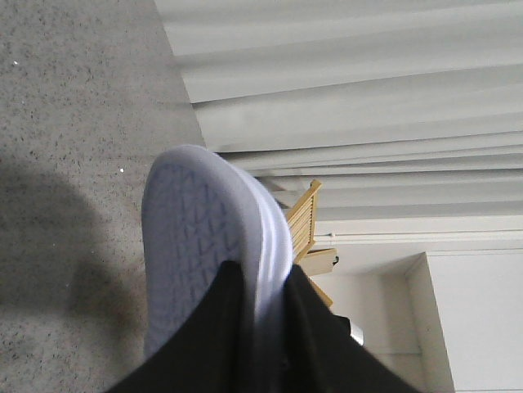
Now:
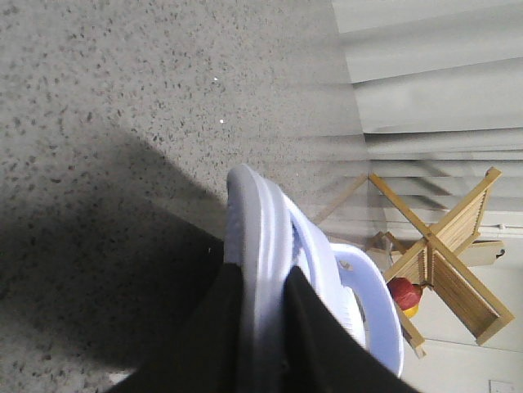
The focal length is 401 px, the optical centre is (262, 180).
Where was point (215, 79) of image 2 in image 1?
[15, 63]
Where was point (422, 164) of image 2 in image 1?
[263, 180]
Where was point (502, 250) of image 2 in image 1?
[337, 258]
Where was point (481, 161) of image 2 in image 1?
[309, 176]
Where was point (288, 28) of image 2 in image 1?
[108, 36]
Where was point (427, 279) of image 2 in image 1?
hidden
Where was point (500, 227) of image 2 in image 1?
[331, 235]
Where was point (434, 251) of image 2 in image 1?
hidden
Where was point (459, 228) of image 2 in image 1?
[295, 235]
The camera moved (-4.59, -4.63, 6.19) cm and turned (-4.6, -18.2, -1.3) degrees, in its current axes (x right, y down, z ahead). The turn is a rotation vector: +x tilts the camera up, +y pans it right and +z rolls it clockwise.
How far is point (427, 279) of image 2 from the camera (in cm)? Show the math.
In image 1: hidden, so can't triangulate
Depth by eye: about 109.2 cm
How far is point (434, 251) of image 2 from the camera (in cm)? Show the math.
In image 1: hidden, so can't triangulate
Depth by eye: about 90.6 cm
